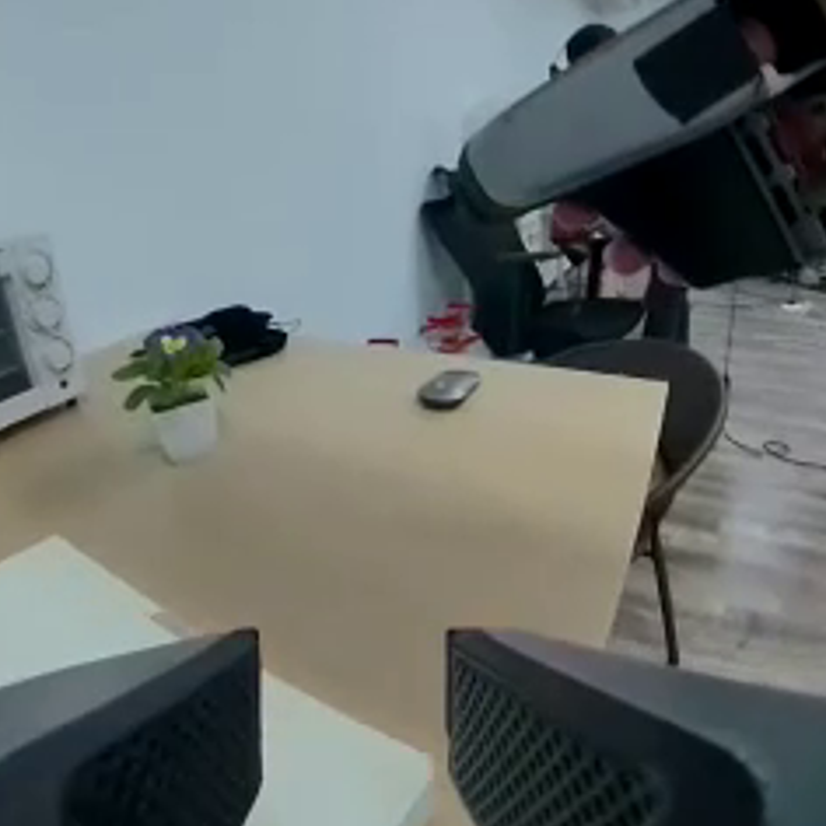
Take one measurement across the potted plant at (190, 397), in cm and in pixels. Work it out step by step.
True size ≈ 11.7 cm
Edges: (147, 342), (214, 427)
Size in the image = sqrt((214 - 147)^2 + (427 - 342)^2) = 108 px
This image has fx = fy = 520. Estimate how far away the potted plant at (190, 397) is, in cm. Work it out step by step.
Distance from the camera = focal length * true size / size in the image = 520 * 11.7 / 108 = 56.3 cm
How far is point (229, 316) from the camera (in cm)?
95.9
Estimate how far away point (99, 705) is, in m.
0.074
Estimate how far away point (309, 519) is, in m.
0.450
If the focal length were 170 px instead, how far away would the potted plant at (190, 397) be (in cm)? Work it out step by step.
Distance from the camera = focal length * true size / size in the image = 170 * 11.7 / 108 = 18.4 cm
